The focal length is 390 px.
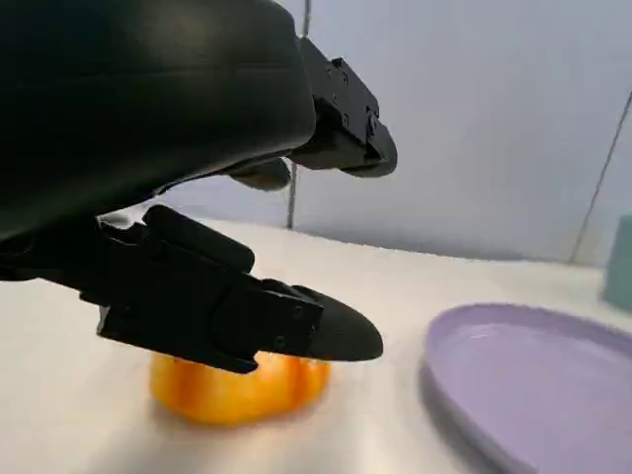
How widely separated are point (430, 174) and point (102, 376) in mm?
428

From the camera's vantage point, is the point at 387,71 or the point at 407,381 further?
the point at 387,71

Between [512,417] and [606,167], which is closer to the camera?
[512,417]

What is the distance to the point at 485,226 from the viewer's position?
52.5 centimetres

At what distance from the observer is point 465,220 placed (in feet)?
1.724

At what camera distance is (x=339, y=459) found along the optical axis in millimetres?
189

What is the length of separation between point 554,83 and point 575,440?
40.8cm

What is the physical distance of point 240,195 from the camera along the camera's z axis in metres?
0.558

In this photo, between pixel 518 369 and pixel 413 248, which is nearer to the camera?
pixel 518 369

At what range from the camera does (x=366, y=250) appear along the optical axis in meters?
0.516

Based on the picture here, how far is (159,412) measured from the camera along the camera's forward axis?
0.205m

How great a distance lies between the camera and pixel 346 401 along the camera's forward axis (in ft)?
0.754

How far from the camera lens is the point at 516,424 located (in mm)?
220

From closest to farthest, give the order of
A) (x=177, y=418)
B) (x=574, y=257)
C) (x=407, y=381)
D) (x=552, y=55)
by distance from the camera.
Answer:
(x=177, y=418)
(x=407, y=381)
(x=552, y=55)
(x=574, y=257)

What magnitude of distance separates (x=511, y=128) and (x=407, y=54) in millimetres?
158

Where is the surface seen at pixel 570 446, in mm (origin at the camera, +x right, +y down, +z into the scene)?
(135, 114, 209)

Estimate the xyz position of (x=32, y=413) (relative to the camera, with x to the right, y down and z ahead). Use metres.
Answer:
(-0.147, 0.089, 0.195)

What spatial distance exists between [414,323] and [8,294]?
330 millimetres

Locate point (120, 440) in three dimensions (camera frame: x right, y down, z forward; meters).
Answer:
(-0.096, 0.098, 0.185)

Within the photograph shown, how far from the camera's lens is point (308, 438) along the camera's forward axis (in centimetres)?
19.9

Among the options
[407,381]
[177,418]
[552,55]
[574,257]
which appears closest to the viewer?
[177,418]

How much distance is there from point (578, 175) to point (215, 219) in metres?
0.492

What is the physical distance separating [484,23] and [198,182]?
1.366 ft
